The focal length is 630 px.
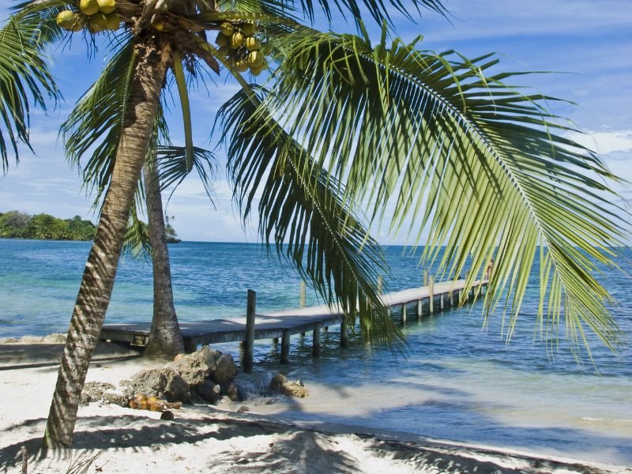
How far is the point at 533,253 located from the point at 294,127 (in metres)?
1.29

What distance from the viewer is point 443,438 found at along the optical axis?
8.61m

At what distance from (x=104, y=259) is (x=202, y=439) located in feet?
7.32

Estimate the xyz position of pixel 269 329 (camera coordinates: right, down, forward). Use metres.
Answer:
(-1.09, 2.17, 14.89)

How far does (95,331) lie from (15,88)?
5.93 feet

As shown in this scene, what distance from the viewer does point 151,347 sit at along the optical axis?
11.2 meters

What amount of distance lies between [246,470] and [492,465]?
8.32 feet

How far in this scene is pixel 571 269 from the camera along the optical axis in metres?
2.60

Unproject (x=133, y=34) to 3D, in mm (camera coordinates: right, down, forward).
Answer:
(-1173, -1300, 4047)

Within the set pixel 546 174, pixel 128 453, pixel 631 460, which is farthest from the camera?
pixel 631 460

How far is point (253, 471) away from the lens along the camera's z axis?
511 centimetres

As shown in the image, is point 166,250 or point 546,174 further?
point 166,250

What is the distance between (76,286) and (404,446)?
37.6 m

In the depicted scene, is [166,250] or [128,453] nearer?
[128,453]

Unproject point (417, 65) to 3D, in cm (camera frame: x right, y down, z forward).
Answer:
(50, -85, 311)

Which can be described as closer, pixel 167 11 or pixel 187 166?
pixel 167 11

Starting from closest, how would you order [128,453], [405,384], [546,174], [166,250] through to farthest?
[546,174] < [128,453] < [166,250] < [405,384]

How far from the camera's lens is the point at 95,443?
4926mm

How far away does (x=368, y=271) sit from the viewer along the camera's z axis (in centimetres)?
549

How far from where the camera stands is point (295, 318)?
17.1 metres

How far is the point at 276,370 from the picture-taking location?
592 inches

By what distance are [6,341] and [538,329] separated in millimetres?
21202

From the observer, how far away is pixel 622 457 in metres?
8.70
